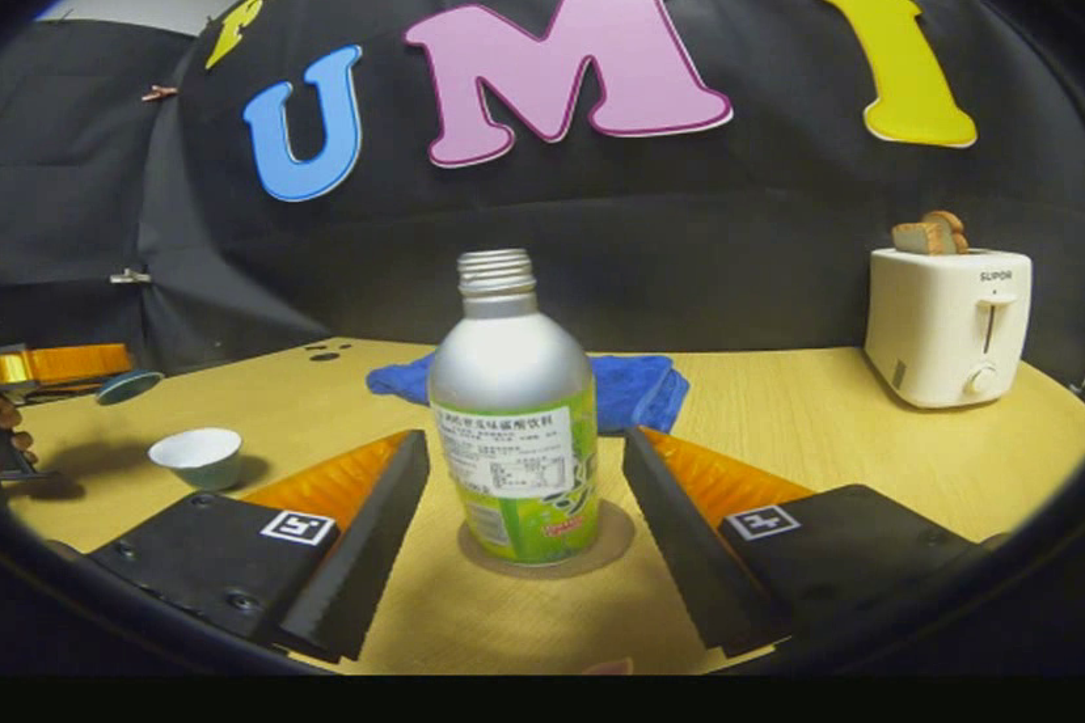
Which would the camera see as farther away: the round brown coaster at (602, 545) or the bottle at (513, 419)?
The round brown coaster
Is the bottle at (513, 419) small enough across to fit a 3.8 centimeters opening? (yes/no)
No
